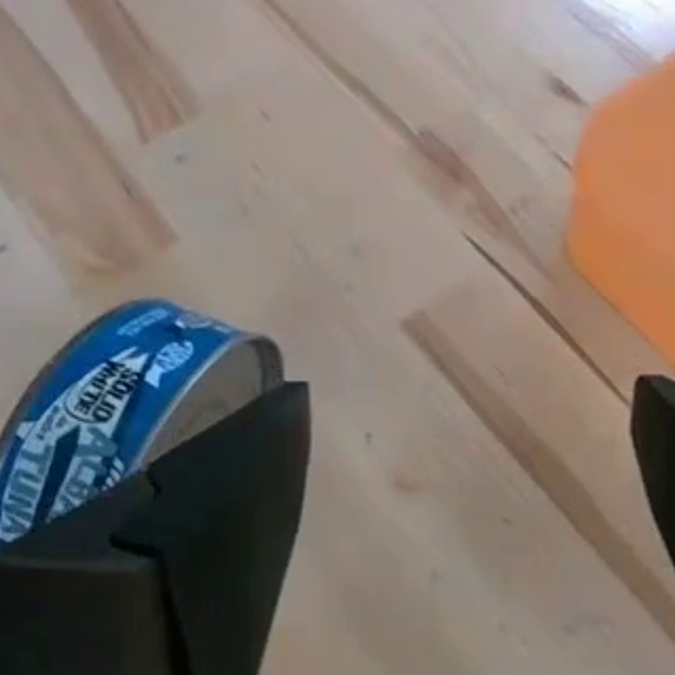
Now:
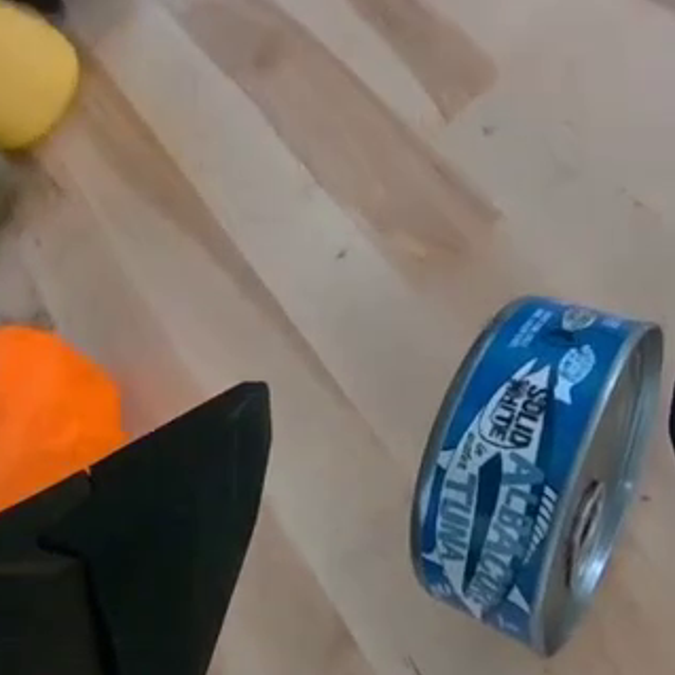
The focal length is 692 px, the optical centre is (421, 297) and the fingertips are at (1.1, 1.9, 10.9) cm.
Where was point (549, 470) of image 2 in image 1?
[122, 444]
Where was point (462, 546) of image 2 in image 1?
[26, 518]
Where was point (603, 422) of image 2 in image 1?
[182, 405]
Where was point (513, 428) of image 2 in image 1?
[98, 404]
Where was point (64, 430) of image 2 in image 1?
out of view
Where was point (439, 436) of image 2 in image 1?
[23, 408]
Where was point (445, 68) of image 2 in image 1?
[152, 94]
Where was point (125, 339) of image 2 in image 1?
out of view
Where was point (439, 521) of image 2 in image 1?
[7, 492]
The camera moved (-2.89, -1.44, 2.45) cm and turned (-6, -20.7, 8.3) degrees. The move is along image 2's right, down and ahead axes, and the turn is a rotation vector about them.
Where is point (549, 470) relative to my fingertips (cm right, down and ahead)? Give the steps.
Same point in image 1: (122, 444)
Lens distortion: small
Without the rotation = (122, 444) rotated by (6, 20.7, -8.3) degrees = (407, 381)
Parallax in x = 407 - 549 = -142 px
Pixels from centre = 407 - 421 = -14 px
Depth = (focal length * move right - pixels from centre * move ahead) / parallax = (692 * (-2.89) - (-14) * 2.45) / (-142) = (-1999.88 - (-34.3)) / (-142) = -1965.58 / (-142) = 13.8 cm
Right of the camera = (x - centre x) * depth / focal length = (549 - 421) * 13.8 / 692 = 2.6 cm
Down from the camera = (y - centre y) * depth / focal length = (470 - 297) * 13.8 / 692 = 3.5 cm
From the fingertips = (right, down, depth) - fingertips = (2.6, 3.5, 13.8) - (1.1, 1.9, 10.9) = (1.5, 1.6, 2.9) cm
Between the fingers? no
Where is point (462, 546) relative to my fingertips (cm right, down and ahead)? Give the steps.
Same point in image 1: (26, 518)
Lens distortion: small
Without the rotation = (26, 518) rotated by (6, 20.7, -8.3) degrees = (342, 450)
Parallax in x = 342 - 462 = -120 px
Pixels from centre = 342 - 421 = -79 px
Depth = (focal length * move right - pixels from centre * move ahead) / parallax = (692 * (-2.89) - (-79) * 2.45) / (-120) = (-1999.88 - (-193.55)) / (-120) = -1806.33 / (-120) = 15.1 cm
Right of the camera = (x - centre x) * depth / focal length = (462 - 421) * 15.1 / 692 = 0.9 cm
Down from the camera = (y - centre y) * depth / focal length = (546 - 297) * 15.1 / 692 = 5.4 cm
From the fingertips = (right, down, depth) - fingertips = (0.9, 5.4, 15.1) - (1.1, 1.9, 10.9) = (-0.2, 3.5, 4.2) cm
Between the fingers? no
